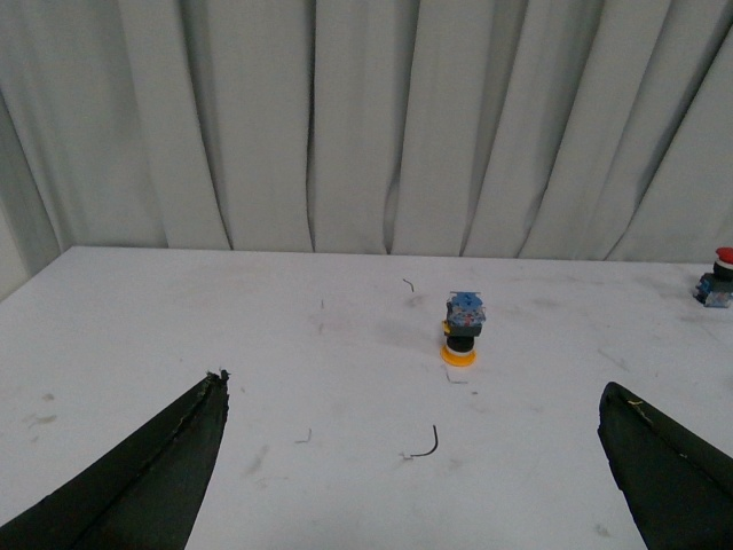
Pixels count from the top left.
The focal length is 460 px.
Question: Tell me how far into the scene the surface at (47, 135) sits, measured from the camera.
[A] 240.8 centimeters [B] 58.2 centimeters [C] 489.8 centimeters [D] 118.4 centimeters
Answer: [B] 58.2 centimeters

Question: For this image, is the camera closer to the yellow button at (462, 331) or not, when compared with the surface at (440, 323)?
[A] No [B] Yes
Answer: [B] Yes

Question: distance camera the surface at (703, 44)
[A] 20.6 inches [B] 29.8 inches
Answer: [A] 20.6 inches

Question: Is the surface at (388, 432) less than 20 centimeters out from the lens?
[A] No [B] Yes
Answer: [A] No

